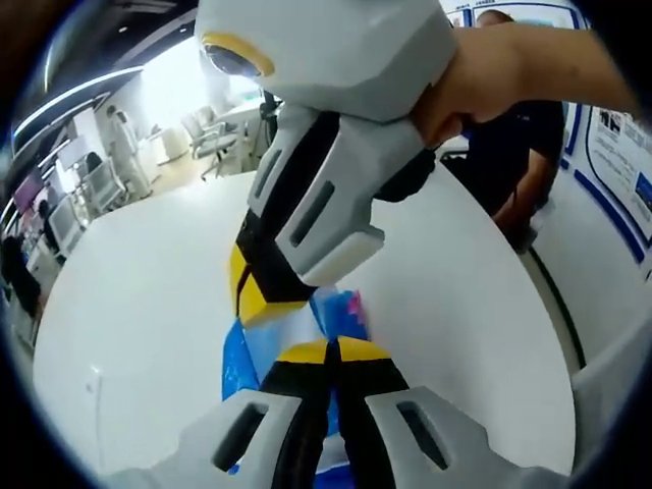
The camera is separated from pixel [184, 133] by 296.4 cm.
From the lens, pixel [170, 366] is about 14.1 cm away.
Measured from the camera, the farther of pixel [339, 131] and pixel [460, 245] is pixel [460, 245].
Pixel [164, 247] has a depth from the camera of 26.7 cm.
From the viewpoint of this photo, pixel [447, 232] is 25.0 cm away.
By my estimate, pixel [257, 226] is 10.1 cm from the camera.
